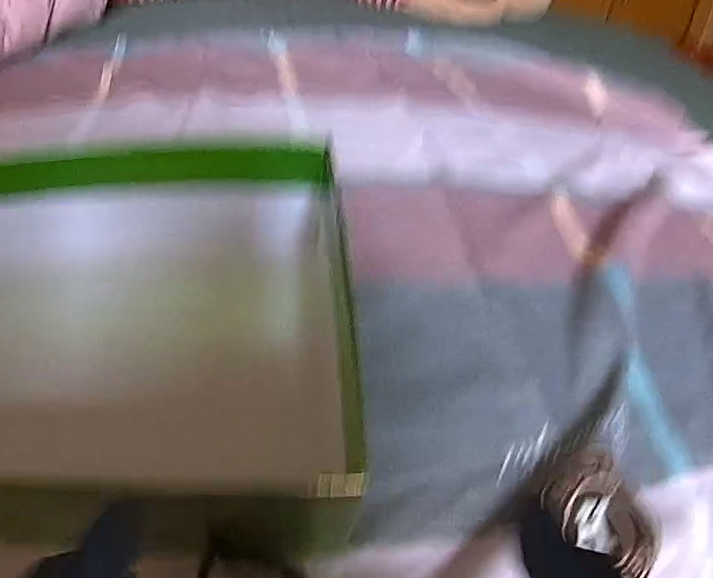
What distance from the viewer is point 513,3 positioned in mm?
859

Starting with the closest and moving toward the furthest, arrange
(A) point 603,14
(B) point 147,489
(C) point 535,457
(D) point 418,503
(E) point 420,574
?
(B) point 147,489 → (E) point 420,574 → (D) point 418,503 → (C) point 535,457 → (A) point 603,14

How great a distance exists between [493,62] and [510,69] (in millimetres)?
24

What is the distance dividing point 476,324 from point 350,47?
1.504 feet

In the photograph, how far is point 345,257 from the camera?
0.21 m

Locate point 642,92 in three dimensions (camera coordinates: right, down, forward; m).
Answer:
(0.417, -0.300, 0.654)

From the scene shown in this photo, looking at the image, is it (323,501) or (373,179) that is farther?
(373,179)

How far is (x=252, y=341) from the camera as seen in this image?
0.885 ft

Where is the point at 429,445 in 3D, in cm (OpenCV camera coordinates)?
(3.5, 7.3, 23.8)

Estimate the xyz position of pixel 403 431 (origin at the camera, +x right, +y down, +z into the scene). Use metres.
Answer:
(0.023, 0.067, 0.243)

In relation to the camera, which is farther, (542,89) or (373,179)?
(542,89)

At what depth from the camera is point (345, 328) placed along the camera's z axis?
0.20m

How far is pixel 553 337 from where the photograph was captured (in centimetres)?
29.9

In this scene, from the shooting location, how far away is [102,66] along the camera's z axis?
21.27 inches

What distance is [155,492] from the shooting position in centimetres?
14.1

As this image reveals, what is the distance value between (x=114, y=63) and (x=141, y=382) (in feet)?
1.58

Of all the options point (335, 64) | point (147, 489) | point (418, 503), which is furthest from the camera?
point (335, 64)

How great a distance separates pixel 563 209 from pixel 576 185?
5.6cm

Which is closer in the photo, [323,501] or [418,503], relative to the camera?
[323,501]

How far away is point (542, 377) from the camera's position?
0.28 metres

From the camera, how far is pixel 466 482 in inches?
8.92

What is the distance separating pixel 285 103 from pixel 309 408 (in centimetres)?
34.1

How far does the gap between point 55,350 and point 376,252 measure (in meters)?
0.20
